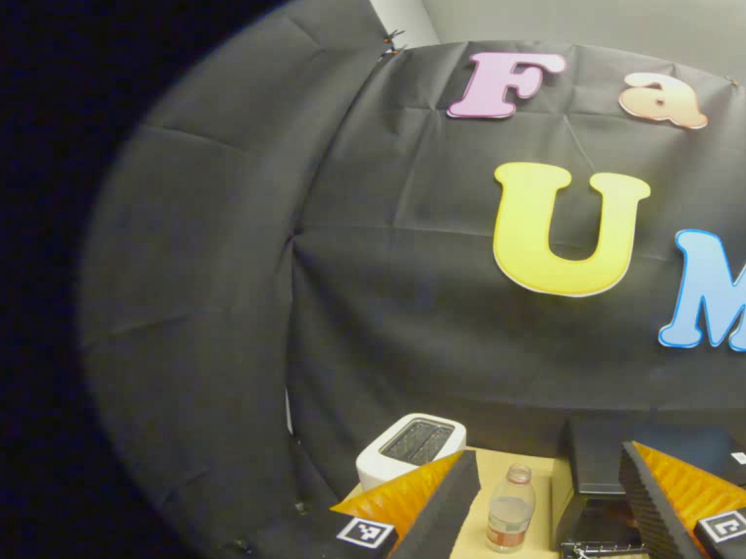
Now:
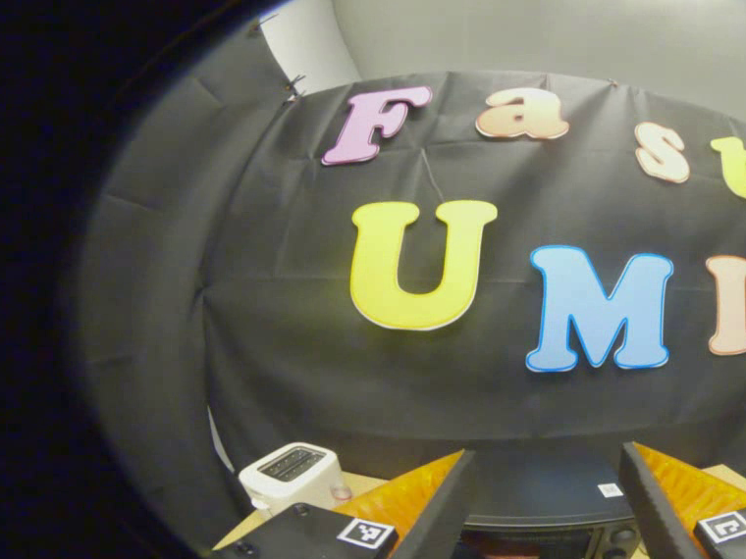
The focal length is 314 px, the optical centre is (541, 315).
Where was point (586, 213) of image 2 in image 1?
[718, 203]
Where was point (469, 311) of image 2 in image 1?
[620, 282]
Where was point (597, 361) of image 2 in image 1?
[716, 341]
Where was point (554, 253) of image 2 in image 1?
[695, 236]
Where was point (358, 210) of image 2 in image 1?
[501, 167]
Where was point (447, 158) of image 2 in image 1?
[591, 129]
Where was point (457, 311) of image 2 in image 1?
[611, 281]
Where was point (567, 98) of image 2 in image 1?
[699, 91]
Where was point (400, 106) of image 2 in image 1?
[534, 70]
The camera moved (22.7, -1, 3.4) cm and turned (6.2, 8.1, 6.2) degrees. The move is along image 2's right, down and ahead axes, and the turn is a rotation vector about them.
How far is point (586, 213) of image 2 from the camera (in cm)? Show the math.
Match in image 1: (718, 203)
Lens distortion: too large to triangulate
Estimated depth ≈ 75.9 cm
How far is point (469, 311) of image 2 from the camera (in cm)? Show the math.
Match in image 1: (620, 282)
Lens distortion: small
With the camera's turn undone = (620, 282) rotated by (-6.2, -8.1, -6.2) degrees = (572, 311)
Disparity in x = 572 - 469 = 103 px
Pixels from centre = 572 - 541 = 31 px
Depth = (focal length × move right - pixels from centre × move ahead) / disparity = (314 × 22.7 - 31 × 3.4) / 103 = (7127.8 - 105.4) / 103 = 7022.4 / 103 = 68.2 cm
